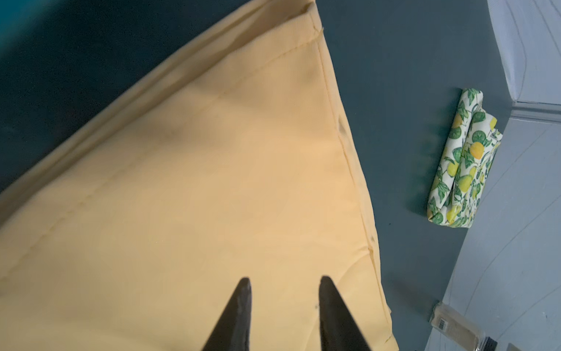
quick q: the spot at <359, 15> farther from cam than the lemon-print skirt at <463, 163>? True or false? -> false
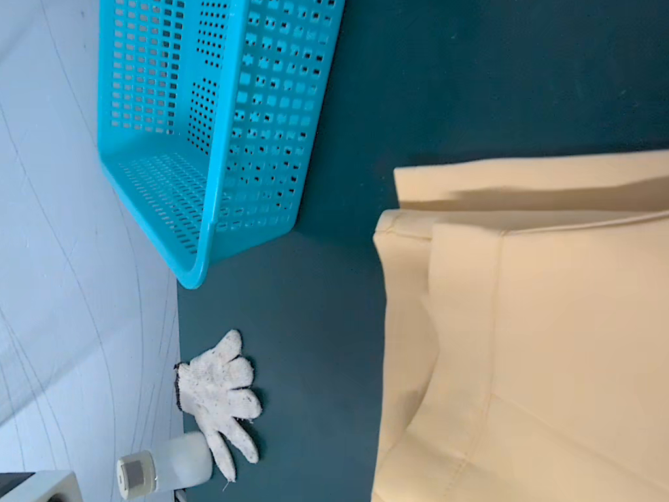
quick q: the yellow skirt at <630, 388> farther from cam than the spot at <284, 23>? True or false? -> false
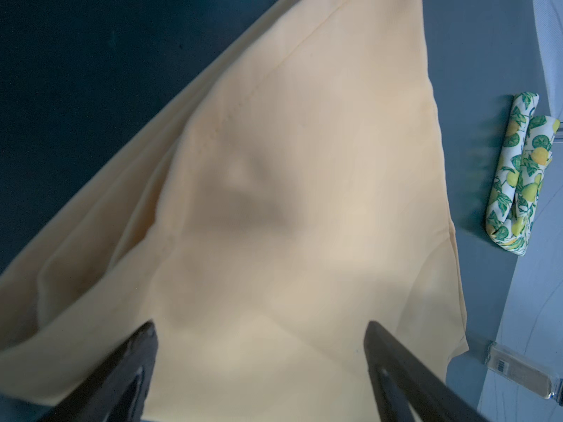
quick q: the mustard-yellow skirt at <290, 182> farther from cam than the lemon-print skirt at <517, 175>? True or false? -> false
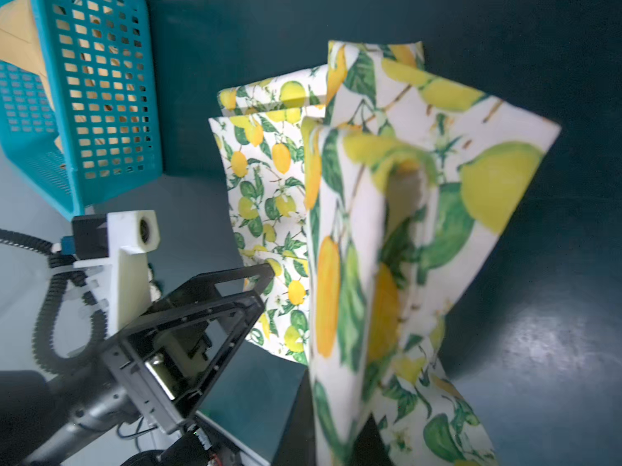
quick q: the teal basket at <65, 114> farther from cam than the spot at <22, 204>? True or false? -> false
